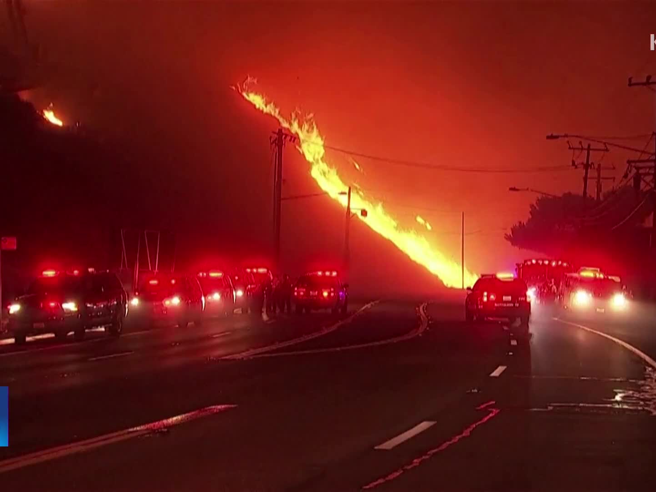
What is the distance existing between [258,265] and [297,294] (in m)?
22.3

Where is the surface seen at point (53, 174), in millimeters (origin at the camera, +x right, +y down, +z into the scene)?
(-13451, -3489, 51505)

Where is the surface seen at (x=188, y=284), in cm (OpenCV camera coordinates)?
(-521, 142, 3918)

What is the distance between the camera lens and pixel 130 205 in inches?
2757

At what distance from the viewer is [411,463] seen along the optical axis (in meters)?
10.7

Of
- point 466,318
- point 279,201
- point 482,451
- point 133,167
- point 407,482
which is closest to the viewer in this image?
point 407,482

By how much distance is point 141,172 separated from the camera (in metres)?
78.9

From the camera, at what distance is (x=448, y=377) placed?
1986 cm

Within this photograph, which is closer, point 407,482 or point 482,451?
point 407,482

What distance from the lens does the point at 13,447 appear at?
1127cm

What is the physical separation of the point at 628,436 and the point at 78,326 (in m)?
19.2

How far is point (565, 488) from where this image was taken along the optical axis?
9512 millimetres

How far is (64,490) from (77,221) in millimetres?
46295

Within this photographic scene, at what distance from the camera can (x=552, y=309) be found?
57632 mm

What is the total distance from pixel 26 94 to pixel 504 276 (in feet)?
70.2

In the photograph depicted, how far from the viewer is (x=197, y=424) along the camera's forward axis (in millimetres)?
13271

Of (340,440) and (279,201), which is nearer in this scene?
(340,440)

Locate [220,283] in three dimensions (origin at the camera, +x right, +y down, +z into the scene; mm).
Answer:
(-4787, 1678, 46827)

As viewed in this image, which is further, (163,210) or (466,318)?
(163,210)

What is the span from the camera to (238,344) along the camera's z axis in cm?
2796

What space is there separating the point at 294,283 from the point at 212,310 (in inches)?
201

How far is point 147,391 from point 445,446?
6.52m

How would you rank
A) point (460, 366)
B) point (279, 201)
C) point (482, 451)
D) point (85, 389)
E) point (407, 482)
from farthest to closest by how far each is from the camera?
1. point (279, 201)
2. point (460, 366)
3. point (85, 389)
4. point (482, 451)
5. point (407, 482)
